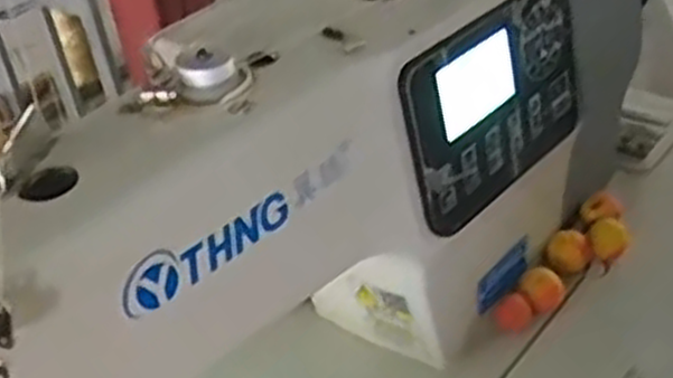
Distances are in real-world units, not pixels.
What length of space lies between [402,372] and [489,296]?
0.070 meters

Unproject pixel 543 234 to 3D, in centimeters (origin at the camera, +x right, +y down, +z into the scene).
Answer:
(13.7, 3.0, 57.8)

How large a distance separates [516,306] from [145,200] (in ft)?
0.918

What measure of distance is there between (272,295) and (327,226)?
0.133 feet

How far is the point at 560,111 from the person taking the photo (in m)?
0.517

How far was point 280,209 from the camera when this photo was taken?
15.39 inches

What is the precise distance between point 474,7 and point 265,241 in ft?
0.564

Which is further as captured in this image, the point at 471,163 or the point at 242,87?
the point at 471,163

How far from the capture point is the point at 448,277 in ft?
1.630

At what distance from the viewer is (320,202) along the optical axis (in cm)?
40.4

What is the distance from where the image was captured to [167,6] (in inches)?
44.27

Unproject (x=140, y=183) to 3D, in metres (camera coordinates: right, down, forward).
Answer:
(-0.076, -0.002, 0.361)

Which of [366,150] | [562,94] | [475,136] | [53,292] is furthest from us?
[562,94]

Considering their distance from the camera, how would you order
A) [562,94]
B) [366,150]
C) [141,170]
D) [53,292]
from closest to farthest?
1. [53,292]
2. [141,170]
3. [366,150]
4. [562,94]

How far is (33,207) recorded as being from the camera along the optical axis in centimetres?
34.6

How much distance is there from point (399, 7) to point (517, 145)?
0.106 meters

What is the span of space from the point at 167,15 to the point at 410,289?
735mm

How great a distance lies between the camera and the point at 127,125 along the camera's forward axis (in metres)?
0.382

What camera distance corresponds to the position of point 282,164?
1.280ft

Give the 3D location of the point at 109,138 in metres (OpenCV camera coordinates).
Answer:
(-0.092, -0.021, 0.375)

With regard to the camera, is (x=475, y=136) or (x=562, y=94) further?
(x=562, y=94)

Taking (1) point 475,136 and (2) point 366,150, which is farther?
(1) point 475,136

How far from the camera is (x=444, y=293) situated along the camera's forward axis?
50.1cm
